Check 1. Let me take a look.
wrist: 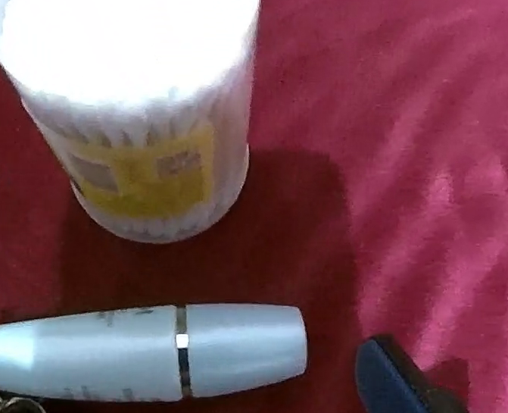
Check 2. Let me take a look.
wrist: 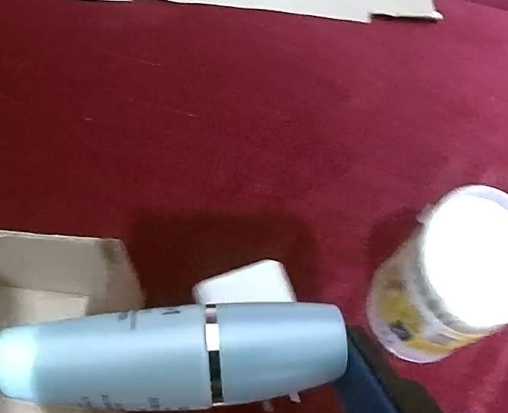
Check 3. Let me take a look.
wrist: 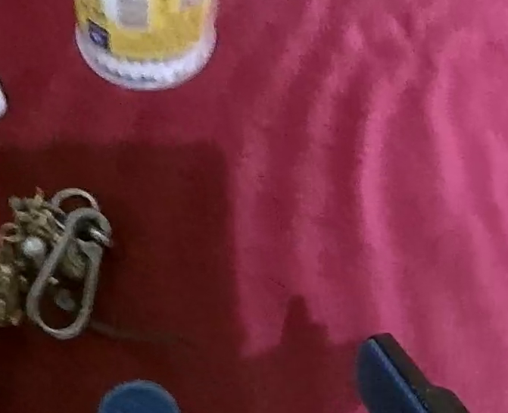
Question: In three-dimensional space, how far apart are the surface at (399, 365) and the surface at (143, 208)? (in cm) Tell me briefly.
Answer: That's roughly 10.4 cm.

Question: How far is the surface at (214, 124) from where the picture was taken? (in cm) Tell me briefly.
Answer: It's about 18.1 cm away.

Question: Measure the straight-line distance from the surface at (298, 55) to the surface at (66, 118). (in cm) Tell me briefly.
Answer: Around 10.5 cm, point to point.

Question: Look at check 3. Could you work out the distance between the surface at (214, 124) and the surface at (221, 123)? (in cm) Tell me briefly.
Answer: approx 0.3 cm

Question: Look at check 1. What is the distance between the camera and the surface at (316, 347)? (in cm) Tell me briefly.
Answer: The camera is 13.5 cm from the surface at (316, 347).

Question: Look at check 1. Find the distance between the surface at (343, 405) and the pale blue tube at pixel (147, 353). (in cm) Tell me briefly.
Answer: approx 6.2 cm

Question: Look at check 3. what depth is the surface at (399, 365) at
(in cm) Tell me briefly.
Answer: Around 9.7 cm.

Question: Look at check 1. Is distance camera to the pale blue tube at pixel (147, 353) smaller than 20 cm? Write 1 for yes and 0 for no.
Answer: 1

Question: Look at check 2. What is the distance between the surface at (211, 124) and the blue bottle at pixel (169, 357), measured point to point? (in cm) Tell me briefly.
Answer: ~19.9 cm

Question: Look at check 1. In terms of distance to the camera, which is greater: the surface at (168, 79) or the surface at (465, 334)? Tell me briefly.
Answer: The surface at (465, 334) sits farther back.

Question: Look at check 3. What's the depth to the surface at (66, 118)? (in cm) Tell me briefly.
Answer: Somewhere near 16.7 cm.

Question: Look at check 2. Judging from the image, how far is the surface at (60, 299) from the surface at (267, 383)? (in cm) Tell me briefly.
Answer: ~15.2 cm

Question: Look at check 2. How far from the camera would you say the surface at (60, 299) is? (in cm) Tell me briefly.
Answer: Close to 21.6 cm.

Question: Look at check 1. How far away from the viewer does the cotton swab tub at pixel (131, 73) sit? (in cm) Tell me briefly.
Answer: I'd estimate 7.7 cm.

